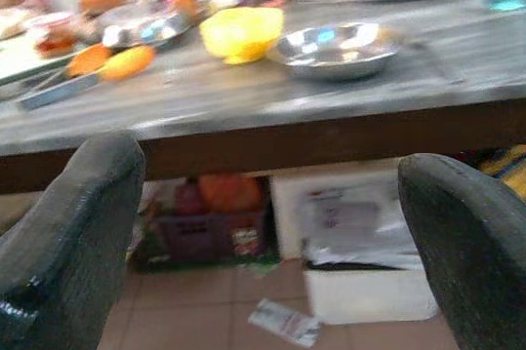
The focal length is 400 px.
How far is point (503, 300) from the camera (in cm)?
6.3
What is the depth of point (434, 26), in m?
0.57
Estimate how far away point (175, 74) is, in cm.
54.7
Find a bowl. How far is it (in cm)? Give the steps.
Pixel: (238, 34)
Endpoints: (201, 35), (279, 35)
Apparent size = 279 − 201 = 78 px
True size ≈ 10.6 cm
Distance from the camera = focal length × true size / apparent size = 400 × 10.6 / 78 = 54.4 cm
